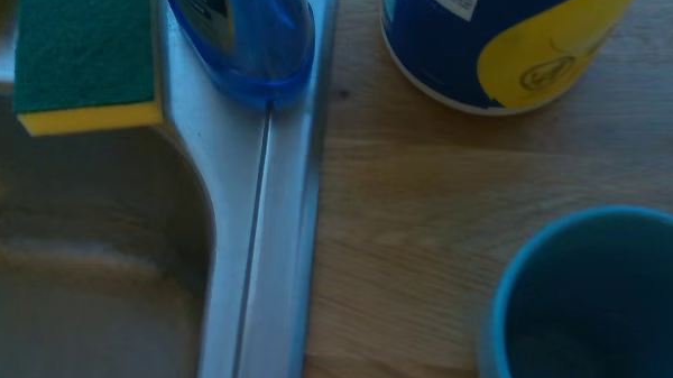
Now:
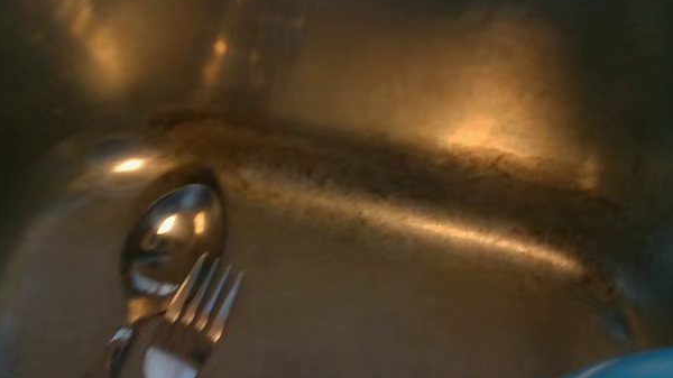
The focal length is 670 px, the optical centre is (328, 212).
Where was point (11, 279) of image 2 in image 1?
out of view
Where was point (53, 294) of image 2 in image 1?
out of view
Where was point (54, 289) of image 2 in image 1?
out of view
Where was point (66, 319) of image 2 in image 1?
out of view
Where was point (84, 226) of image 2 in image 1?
out of view
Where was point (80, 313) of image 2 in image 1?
out of view
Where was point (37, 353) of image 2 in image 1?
out of view
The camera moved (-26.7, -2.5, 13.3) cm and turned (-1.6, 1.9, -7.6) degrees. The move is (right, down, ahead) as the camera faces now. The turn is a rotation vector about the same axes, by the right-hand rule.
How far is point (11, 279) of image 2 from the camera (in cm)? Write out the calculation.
Same point in image 1: out of view, so can't triangulate
Depth ≈ 33.1 cm
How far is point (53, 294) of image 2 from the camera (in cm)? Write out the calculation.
Same point in image 1: out of view, so can't triangulate
Depth ≈ 33.0 cm
